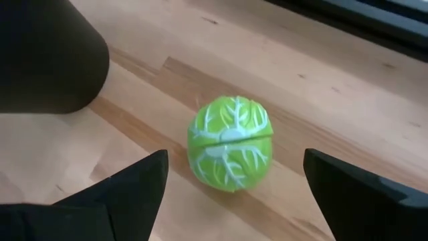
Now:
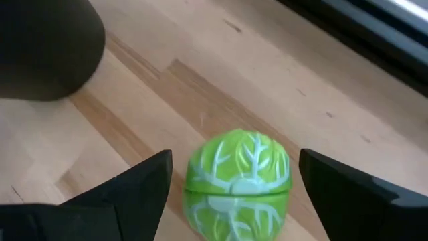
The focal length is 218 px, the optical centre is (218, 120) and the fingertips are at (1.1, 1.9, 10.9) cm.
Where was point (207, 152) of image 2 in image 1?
[199, 115]
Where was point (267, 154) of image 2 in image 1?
[245, 109]
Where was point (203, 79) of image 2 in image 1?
[194, 69]
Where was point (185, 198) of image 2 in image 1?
[189, 156]
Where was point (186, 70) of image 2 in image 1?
[179, 64]
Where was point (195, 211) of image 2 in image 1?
[198, 163]
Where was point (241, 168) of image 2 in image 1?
[226, 121]
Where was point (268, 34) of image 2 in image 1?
[240, 21]
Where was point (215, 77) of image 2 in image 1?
[203, 65]
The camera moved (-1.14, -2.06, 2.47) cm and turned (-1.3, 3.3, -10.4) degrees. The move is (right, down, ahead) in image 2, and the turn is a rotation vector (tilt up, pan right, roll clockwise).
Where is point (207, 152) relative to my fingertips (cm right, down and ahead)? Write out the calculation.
Same point in image 1: (199, 115)
Lens distortion: small
Corrected for the turn = (199, 115) rotated by (1.3, -3.3, 10.4) degrees = (188, 106)
Shift in y = 106 - 152 = -46 px
Pixels from centre = 106 - 120 = -14 px
Depth = (focal length * move down - pixels from centre * move ahead) / shift = (218 * (-2.06) - (-14) * 2.47) / (-46) = (-449.08 - (-34.58)) / (-46) = -414.5 / (-46) = 9.0 cm
Right of the camera = (x - centre x) * depth / focal length = (207 - 218) * 9.0 / 218 = -0.5 cm
Down from the camera = (y - centre y) * depth / focal length = (152 - 120) * 9.0 / 218 = 1.3 cm
From the fingertips = (right, down, depth) - fingertips = (-0.5, 1.3, 9.0) - (1.1, 1.9, 10.9) = (-1.6, -0.6, -1.9) cm
If I closed now, would that point be between the fingertips? maybe
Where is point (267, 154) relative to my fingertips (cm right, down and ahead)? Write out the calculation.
Same point in image 1: (245, 109)
Lens distortion: small
Corrected for the turn = (245, 109) rotated by (1.3, -3.3, 10.4) degrees = (234, 108)
Shift in y = 108 - 154 = -46 px
Pixels from centre = 108 - 120 = -12 px
Depth = (focal length * move down - pixels from centre * move ahead) / shift = (218 * (-2.06) - (-12) * 2.47) / (-46) = (-449.08 - (-29.64)) / (-46) = -419.44 / (-46) = 9.1 cm
Right of the camera = (x - centre x) * depth / focal length = (267 - 218) * 9.1 / 218 = 2.0 cm
Down from the camera = (y - centre y) * depth / focal length = (154 - 120) * 9.1 / 218 = 1.4 cm
From the fingertips = (right, down, depth) - fingertips = (2.0, 1.4, 9.1) - (1.1, 1.9, 10.9) = (0.9, -0.5, -1.8) cm
If I closed now, would that point be between the fingertips? maybe
